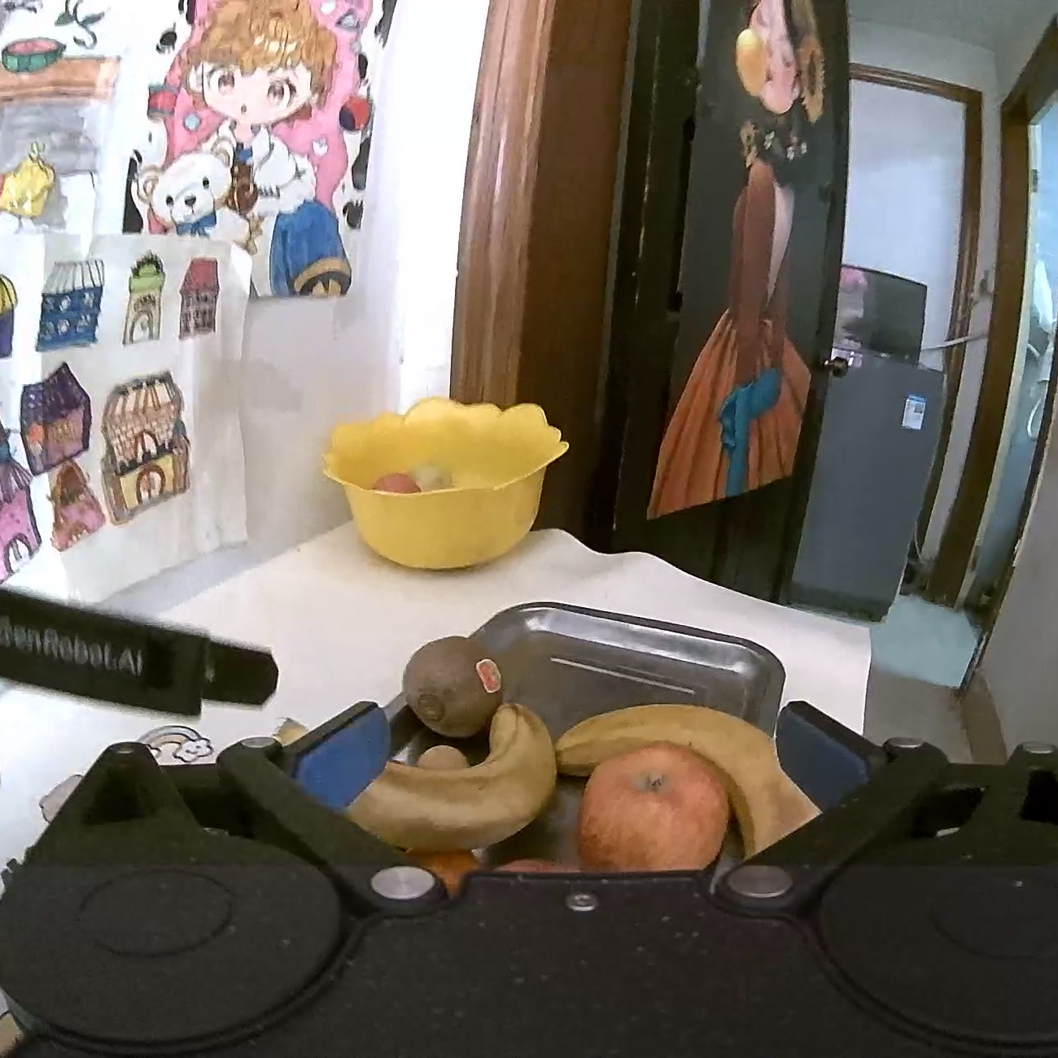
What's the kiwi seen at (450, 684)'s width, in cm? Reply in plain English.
The kiwi seen at (450, 684) is approximately 5.3 cm in width.
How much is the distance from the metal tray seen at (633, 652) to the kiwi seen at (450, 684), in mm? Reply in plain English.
The direct distance between the metal tray seen at (633, 652) and the kiwi seen at (450, 684) works out to 147 mm.
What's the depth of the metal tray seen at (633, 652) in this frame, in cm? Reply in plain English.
Measured from the camera, the metal tray seen at (633, 652) is 40.6 cm away.
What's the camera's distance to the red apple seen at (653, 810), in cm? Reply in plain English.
The red apple seen at (653, 810) has a depth from the camera of 21.7 cm.
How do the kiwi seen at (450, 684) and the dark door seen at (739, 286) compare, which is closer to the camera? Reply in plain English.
Of the dark door seen at (739, 286) and the kiwi seen at (450, 684), the one nearer the lens is the kiwi.
